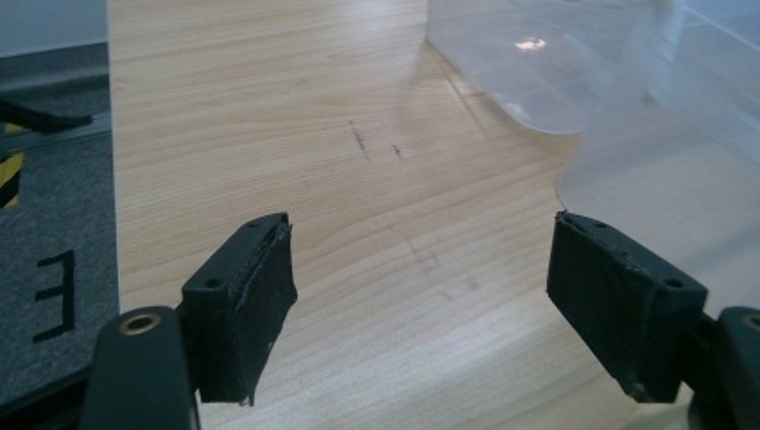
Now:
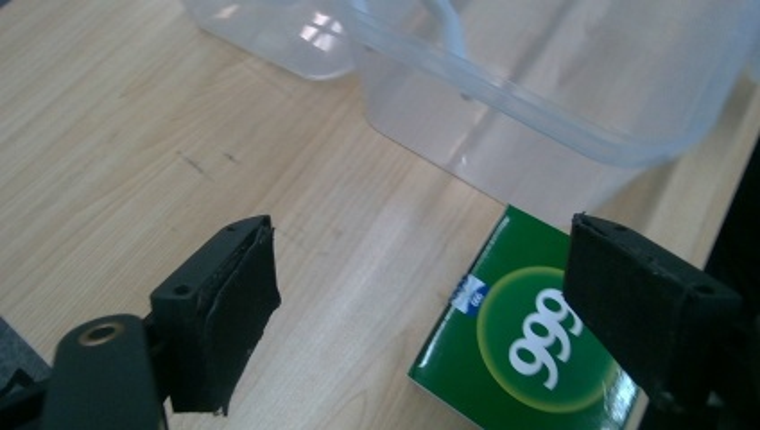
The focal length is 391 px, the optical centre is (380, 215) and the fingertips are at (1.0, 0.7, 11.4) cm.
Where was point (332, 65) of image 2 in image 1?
[553, 121]
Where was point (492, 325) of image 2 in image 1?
out of view
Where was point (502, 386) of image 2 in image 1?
out of view
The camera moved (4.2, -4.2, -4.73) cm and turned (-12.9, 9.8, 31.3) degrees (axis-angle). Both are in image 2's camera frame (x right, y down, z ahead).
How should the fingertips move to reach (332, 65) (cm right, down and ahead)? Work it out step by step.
Same point in image 1: (553, 121)
Lens distortion: small
Without the rotation = (553, 121) rotated by (12.9, -9.8, -31.3) degrees = (394, -34)
Disparity in y = -34 − 65 = -99 px
Pixels from centre = -34 − 215 = -249 px
Depth = (focal length × move down − pixels from centre × move ahead) / disparity = (391 × (-4.2) − (-249) × (-4.73)) / (-99) = (-1642.2 − 1177.77) / (-99) = -2819.97 / (-99) = 28.5 cm
Right of the camera = (x − centre x) × depth / focal length = (332 − 380) × 28.5 / 391 = -3.5 cm
Down from the camera = (y − centre y) × depth / focal length = (65 − 215) × 28.5 / 391 = -10.9 cm
Offset = (right, down, depth) − fingertips = (-3.5, -10.9, 28.5) − (1.0, 0.7, 11.4) = (-4.5, -11.6, 17.1) cm
Between the fingers? no
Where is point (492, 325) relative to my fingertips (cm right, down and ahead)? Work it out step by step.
Same point in image 1: out of view, so can't triangulate
Depth ≈ 15.4 cm
Right of the camera = (x − centre x) × depth / focal length = (492 − 380) × 15.4 / 391 = 4.4 cm
Down from the camera = (y − centre y) × depth / focal length = (325 − 215) × 15.4 / 391 = 4.3 cm
Offset = (right, down, depth) − fingertips = (4.4, 4.3, 15.4) − (1.0, 0.7, 11.4) = (3.4, 3.6, 4.0) cm
Between the fingers? no
